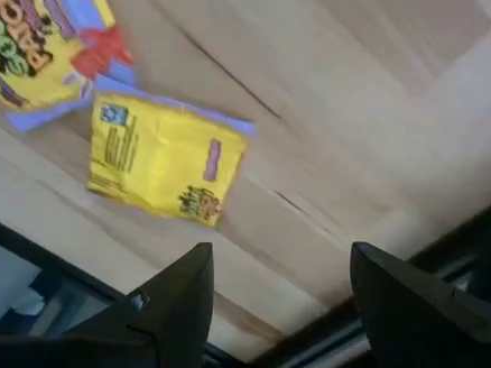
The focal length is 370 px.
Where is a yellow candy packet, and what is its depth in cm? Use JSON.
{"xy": [167, 144], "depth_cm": 19.1}
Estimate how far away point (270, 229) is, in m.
0.23
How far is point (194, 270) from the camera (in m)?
0.08
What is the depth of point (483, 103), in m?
0.17
